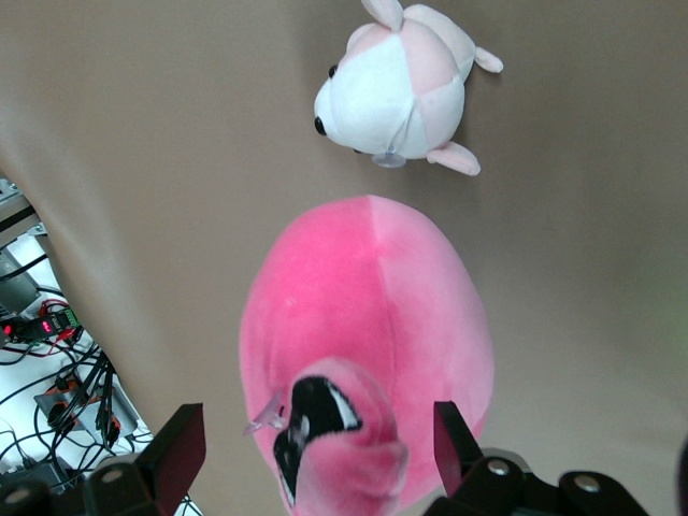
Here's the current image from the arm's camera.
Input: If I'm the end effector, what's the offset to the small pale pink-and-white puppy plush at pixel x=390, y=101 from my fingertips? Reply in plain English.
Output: I'd say 1.7 in right, 6.1 in up and 5.6 in forward.
